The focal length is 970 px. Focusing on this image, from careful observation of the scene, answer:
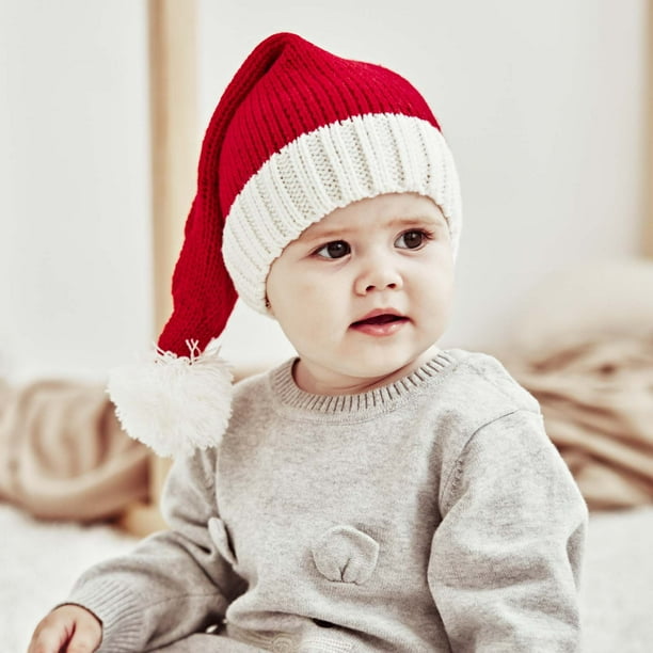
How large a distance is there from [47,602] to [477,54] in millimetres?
1650

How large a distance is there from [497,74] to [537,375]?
85 centimetres

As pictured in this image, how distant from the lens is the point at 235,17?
1758mm

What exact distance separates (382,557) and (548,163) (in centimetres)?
201

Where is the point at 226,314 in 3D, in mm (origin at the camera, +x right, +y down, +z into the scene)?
(-99, -12, 964)

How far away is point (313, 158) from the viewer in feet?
2.63

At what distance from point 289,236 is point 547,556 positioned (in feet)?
1.09

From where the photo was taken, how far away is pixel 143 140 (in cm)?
225

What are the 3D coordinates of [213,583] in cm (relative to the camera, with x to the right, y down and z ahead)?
(-11, 26, 98)

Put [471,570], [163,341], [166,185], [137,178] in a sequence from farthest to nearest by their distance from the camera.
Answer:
[137,178] > [166,185] > [163,341] > [471,570]

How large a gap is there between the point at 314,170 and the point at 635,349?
5.14ft

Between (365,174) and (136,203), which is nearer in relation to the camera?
(365,174)

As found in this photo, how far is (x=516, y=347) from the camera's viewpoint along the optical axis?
256 cm

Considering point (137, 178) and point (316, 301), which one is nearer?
point (316, 301)

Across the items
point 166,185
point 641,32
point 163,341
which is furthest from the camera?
point 641,32

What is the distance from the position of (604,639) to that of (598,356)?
1.00 metres

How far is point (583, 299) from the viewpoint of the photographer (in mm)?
2441

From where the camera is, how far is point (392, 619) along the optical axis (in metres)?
0.80

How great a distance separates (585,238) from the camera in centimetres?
276

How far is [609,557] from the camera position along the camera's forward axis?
150cm

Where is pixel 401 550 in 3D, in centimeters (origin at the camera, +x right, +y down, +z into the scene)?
(6, 18, 79)

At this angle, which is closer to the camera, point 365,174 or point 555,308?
point 365,174

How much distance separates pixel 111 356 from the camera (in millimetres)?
2387
